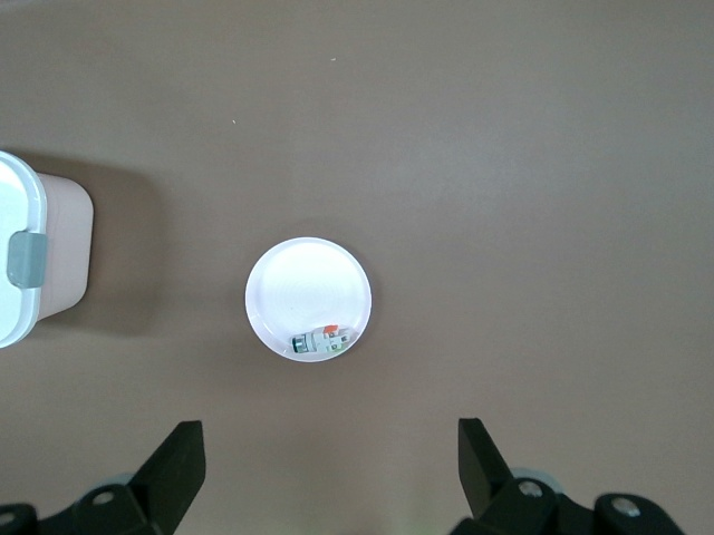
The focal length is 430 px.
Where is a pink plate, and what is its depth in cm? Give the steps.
Pixel: (307, 284)
Endpoints: (263, 254), (353, 344)
Size in the image = √((353 − 263)² + (344 − 254)²) = 127 px
True size ≈ 18.5 cm
Distance = focal length × true size ÷ size in the image = 430 × 18.5 ÷ 127 = 62.6 cm
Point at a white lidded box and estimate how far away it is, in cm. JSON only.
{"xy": [22, 301], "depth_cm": 50.1}
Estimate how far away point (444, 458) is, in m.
0.667
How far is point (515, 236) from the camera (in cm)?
62.7
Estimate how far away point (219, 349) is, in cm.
65.9
